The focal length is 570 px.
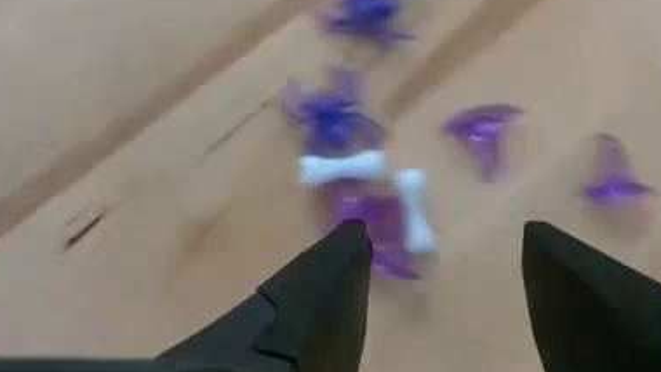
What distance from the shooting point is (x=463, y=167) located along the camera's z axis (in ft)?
0.57

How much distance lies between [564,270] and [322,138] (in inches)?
3.94

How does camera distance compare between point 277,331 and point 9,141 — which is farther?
point 9,141

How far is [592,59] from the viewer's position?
180 millimetres

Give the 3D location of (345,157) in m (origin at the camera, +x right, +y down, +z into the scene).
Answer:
(0.005, -0.009, 0.169)

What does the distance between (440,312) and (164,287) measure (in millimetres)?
80

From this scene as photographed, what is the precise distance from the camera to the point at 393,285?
0.17m

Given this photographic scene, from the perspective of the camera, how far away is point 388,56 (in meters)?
0.17

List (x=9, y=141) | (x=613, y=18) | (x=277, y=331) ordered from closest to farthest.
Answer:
(x=277, y=331), (x=9, y=141), (x=613, y=18)

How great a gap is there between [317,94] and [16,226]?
0.287 feet

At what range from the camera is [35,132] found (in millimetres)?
160

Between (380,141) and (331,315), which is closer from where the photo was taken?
(331,315)

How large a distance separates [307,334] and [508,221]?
126 mm

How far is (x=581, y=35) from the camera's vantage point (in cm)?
18.0

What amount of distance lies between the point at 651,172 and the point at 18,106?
0.20 metres

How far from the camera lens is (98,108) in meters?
0.16

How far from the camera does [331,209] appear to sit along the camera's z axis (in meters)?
0.17

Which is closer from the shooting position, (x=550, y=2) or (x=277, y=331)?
(x=277, y=331)

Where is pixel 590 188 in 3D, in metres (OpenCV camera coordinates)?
(0.087, 0.001, 0.178)

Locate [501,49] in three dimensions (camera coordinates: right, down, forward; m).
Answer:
(0.056, -0.044, 0.176)

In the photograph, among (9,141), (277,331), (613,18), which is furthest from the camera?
(613,18)

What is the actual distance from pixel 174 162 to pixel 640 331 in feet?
0.43

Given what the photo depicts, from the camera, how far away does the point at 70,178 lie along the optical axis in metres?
0.16
